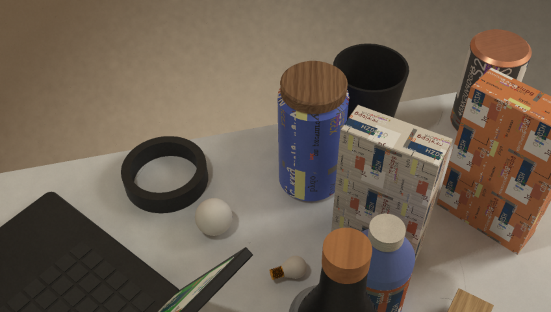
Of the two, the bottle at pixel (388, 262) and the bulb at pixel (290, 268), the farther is the bulb.
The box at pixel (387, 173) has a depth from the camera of 536 mm.
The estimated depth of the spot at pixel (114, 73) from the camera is 1797 mm.
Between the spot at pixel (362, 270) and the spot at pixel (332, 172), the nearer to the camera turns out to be the spot at pixel (362, 270).
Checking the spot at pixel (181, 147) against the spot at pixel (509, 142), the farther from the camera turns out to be the spot at pixel (181, 147).
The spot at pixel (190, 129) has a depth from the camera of 1637 mm.
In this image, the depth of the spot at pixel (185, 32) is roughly 1926 mm.
